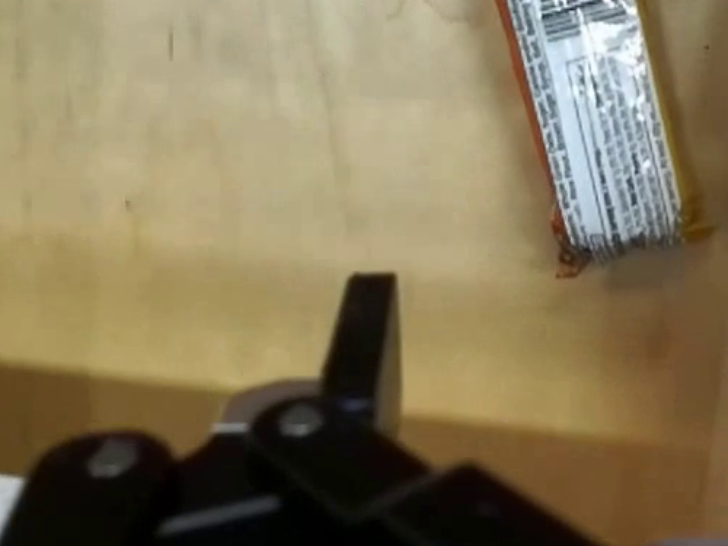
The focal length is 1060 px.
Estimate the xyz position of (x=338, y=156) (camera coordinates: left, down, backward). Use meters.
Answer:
(0.008, -0.036, -0.332)

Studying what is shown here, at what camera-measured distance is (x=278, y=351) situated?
35.3cm

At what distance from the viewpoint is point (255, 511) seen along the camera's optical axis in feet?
0.358

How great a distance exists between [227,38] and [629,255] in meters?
0.141

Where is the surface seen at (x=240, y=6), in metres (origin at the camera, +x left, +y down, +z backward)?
(0.037, -0.082, -0.326)

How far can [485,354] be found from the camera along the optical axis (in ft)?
1.115

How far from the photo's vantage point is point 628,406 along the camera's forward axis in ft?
1.099

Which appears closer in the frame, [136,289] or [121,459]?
[121,459]

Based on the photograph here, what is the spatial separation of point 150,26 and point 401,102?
0.081 meters

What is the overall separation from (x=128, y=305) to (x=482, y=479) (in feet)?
0.908

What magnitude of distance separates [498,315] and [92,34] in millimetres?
154

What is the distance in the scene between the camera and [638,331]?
0.328 metres

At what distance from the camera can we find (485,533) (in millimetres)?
89

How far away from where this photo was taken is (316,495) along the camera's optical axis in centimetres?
10.3

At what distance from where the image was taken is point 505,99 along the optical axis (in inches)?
12.48

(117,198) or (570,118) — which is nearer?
(570,118)

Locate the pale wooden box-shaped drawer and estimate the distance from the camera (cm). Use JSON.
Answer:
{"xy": [53, 42], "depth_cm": 34.1}

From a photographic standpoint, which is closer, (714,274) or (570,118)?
(570,118)
